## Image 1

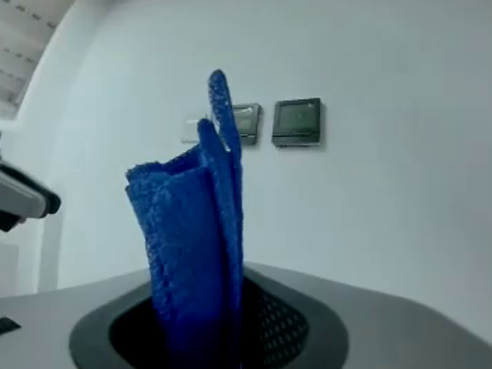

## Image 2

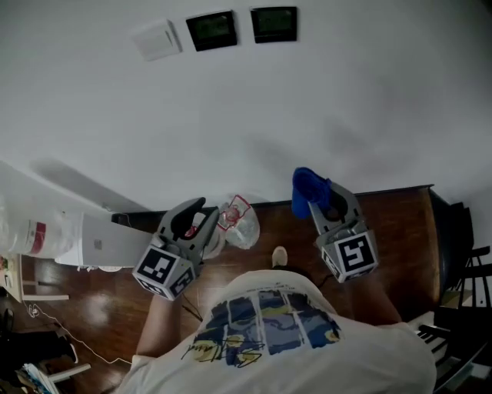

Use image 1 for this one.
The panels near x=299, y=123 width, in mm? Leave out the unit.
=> 88
